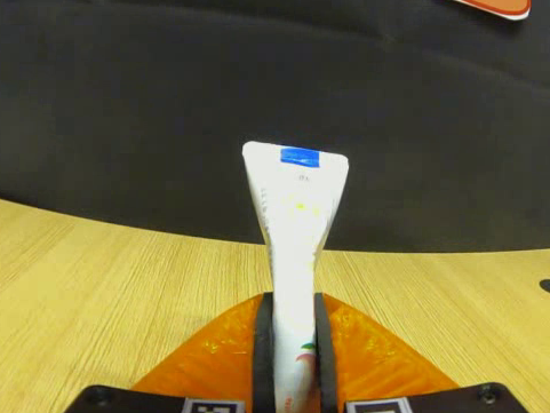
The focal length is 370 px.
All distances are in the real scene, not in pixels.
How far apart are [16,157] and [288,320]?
1.693ft

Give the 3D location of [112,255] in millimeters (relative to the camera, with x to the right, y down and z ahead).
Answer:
(-209, 78, 440)

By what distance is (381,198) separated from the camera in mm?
489

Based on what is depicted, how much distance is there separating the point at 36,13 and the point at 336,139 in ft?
1.474

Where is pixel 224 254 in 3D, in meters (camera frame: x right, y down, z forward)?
(-0.069, 0.076, 0.499)

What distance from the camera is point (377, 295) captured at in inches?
17.10

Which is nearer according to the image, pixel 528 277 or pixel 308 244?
pixel 308 244

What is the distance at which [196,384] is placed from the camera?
0.283ft

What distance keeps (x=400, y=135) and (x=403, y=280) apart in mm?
222

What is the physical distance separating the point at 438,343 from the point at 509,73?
39.9cm

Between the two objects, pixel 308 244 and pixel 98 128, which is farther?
pixel 98 128

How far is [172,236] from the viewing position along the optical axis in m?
0.514

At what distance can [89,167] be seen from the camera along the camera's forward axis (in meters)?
0.454

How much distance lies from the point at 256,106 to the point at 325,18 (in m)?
0.146

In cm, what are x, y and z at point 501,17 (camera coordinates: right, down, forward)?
(30.3, -27.2, 35.5)

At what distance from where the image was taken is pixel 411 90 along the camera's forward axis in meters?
0.412

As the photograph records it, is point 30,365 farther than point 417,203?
No

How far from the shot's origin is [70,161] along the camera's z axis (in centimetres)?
44.9

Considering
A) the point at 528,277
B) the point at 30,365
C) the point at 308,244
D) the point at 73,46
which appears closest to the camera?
the point at 308,244

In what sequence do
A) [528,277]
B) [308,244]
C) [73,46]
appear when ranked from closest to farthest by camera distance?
[308,244], [73,46], [528,277]

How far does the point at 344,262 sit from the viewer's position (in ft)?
1.667

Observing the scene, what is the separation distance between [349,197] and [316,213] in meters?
0.349

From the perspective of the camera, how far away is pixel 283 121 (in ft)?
1.410
